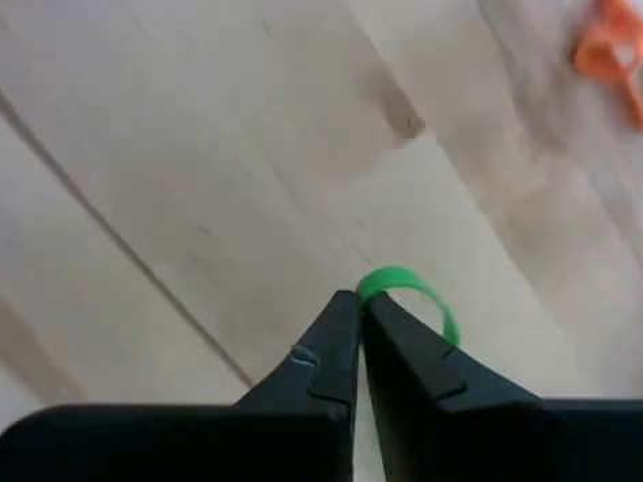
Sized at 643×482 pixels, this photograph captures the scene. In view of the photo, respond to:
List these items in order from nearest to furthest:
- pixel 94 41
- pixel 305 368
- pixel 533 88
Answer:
pixel 305 368
pixel 94 41
pixel 533 88

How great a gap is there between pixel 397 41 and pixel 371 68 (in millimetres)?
10

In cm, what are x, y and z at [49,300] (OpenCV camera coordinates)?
(-7.2, 1.6, 11.6)

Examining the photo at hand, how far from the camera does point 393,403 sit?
78 mm

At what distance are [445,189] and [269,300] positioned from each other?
0.199 feet

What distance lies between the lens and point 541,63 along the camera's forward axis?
0.13m

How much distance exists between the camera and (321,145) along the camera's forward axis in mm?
122

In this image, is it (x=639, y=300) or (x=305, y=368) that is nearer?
(x=305, y=368)

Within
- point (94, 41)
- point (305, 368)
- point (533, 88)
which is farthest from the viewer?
point (533, 88)

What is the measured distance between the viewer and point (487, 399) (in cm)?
5.9

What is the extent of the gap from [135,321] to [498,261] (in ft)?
0.35

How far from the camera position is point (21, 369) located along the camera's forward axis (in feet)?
0.39

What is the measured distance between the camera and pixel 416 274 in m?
0.13

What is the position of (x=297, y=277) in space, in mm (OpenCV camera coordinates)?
(-7, 10, 126)

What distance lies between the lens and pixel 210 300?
0.12 meters

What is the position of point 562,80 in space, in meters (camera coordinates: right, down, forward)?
(0.072, -0.048, 0.131)

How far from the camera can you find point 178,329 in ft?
0.40

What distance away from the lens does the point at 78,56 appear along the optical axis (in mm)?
109

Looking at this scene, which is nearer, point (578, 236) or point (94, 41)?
point (94, 41)

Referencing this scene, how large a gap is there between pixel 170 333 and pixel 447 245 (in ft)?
0.28

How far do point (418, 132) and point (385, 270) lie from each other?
0.04m

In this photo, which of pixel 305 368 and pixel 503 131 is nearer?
pixel 305 368
